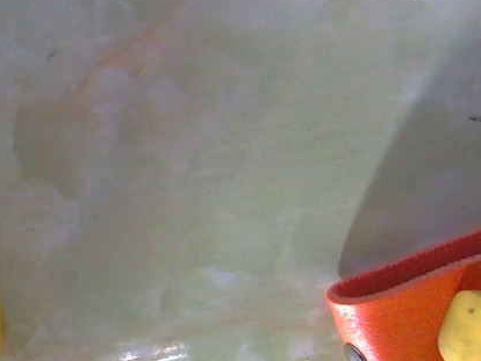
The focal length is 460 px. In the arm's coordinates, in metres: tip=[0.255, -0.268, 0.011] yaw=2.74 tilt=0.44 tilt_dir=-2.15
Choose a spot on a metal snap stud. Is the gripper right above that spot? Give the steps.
Metal snap stud: pixel (356, 360)
Going straight down, the gripper lands at: (225, 278)
Offset right in the picture: about 0.026 m
Offset up in the picture: about -0.016 m
Picture right, in the arm's axes = (cos(yaw), sin(yaw)) = (cos(2.74), sin(2.74)) = (-0.920, 0.391)
Picture up, in the arm's axes = (-sin(yaw), cos(yaw)) = (-0.391, -0.920)
Move = offset right * picture right + offset up * picture up = 0.026 * (-0.920, 0.391) + (-0.016) * (-0.391, -0.920) = (-0.018, 0.025) m
New position = tip + move = (0.255, -0.268) + (-0.018, 0.025) = (0.237, -0.243) m
Distance to move = sqrt((-0.018)^2 + 0.025^2) = 0.031 m
Lined up (within 0.02 m)? 0.031 >= 0.02, so no
